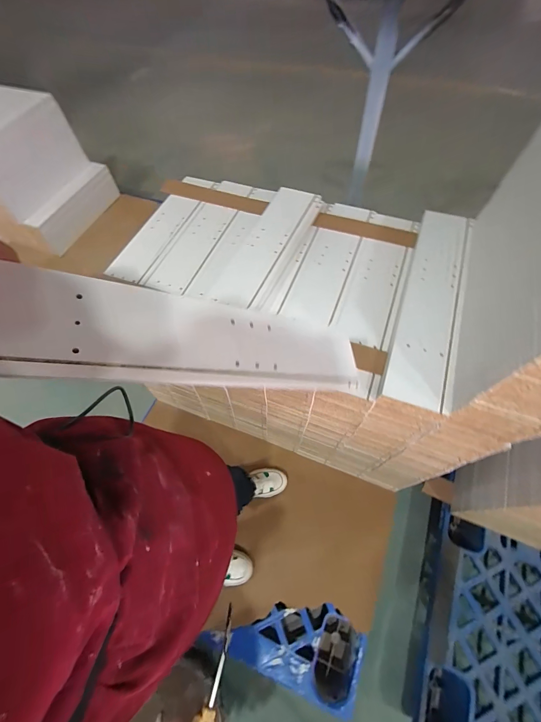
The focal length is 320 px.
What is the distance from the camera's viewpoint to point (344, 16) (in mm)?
831

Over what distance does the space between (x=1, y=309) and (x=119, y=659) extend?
336 mm

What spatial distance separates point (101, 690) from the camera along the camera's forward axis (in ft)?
0.865

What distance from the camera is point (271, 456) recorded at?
3.732 ft

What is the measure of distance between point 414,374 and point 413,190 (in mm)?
1773

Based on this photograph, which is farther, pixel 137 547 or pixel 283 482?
pixel 283 482

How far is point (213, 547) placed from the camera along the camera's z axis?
1.403ft

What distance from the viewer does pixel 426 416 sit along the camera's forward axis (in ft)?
1.956

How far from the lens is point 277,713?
43.00 inches

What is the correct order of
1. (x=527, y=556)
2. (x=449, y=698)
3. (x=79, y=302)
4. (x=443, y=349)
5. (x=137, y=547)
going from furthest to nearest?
(x=527, y=556)
(x=449, y=698)
(x=443, y=349)
(x=79, y=302)
(x=137, y=547)

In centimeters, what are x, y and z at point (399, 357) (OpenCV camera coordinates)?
(25.6, -0.8, 62.5)

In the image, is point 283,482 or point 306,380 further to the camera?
point 283,482

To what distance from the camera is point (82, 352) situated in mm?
327

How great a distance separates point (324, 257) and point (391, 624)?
1.188 meters

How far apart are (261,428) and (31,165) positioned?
1.567m

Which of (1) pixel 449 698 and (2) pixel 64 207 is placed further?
(2) pixel 64 207

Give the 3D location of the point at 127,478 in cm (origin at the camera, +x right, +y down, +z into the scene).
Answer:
(-14.3, 11.7, 31.4)

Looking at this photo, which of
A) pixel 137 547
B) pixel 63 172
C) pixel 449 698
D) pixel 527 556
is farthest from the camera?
pixel 63 172

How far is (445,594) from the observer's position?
986 millimetres

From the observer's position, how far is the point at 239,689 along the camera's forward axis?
3.082ft

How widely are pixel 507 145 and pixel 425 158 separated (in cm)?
41.0

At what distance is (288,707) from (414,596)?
1.937 ft

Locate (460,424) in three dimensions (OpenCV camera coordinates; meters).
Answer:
(0.349, 0.116, 0.578)
